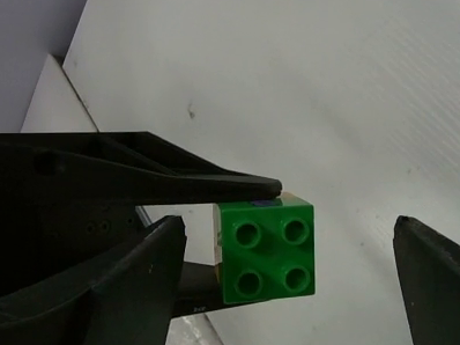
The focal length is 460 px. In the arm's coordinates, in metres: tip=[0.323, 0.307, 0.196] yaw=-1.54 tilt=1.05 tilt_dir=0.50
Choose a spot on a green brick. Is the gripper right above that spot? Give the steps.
Green brick: pixel (264, 250)
Going straight down, the gripper lands at: (293, 224)
Offset right in the picture ≈ -0.008 m
Offset up in the picture ≈ -0.009 m
Picture right, in the arm's axes = (cos(yaw), sin(yaw)) = (cos(-1.54), sin(-1.54)) = (0.031, -1.000)
Picture up, in the arm's axes = (-sin(yaw), cos(yaw)) = (1.000, 0.031)
Move = offset right · picture right + offset up · picture up = -0.008 · (0.031, -1.000) + (-0.009) · (1.000, 0.031) = (-0.009, 0.008) m
Target = tip + move = (0.323, 0.307) + (-0.009, 0.008) = (0.314, 0.315) m
Length of the move = √((-0.009)² + 0.008²) = 0.012 m
Lined up (within 0.02 m)? 0.012 < 0.02, so yes
